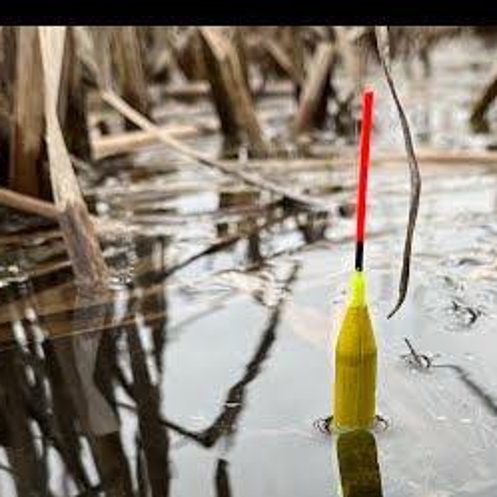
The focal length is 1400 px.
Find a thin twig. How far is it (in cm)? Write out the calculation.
Location: (410, 162)
Endpoints: (386, 26), (400, 308)
Size in pixels = √((400 − 386)² + (308 − 26)²) = 282 px
Real size ≈ 9.4 cm
Depth = focal length × real size / size in pixels = 1400 × 9.4 / 282 = 46.7 cm
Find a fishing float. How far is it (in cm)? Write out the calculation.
Location: (356, 322)
Endpoints: (352, 426), (368, 90)
Size in pixels = √((368 − 352)² + (426 − 90)²) = 336 px
Real size ≈ 10.6 cm
Depth = focal length × real size / size in pixels = 1400 × 10.6 / 336 = 44.2 cm
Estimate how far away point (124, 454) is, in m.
0.451
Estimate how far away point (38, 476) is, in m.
0.439
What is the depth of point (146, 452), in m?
0.452
